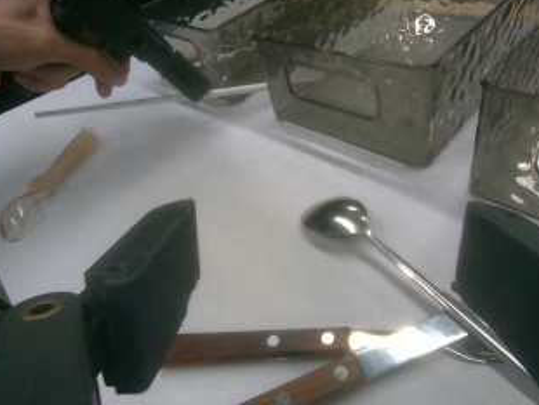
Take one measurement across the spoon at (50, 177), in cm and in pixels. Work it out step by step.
Real size: about 12.4 cm
Edges: (2, 235), (91, 130)
Size in the image = sqrt((91 - 2)^2 + (235 - 130)^2) = 138 px
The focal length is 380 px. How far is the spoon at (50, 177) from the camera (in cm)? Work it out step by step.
Depth = focal length * real size / size in the image = 380 * 12.4 / 138 = 34.1 cm
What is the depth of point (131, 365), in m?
0.066
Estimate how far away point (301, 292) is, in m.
0.212
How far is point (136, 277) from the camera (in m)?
0.063
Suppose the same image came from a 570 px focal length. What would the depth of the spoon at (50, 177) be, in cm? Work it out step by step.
Depth = focal length * real size / size in the image = 570 * 12.4 / 138 = 51.2 cm
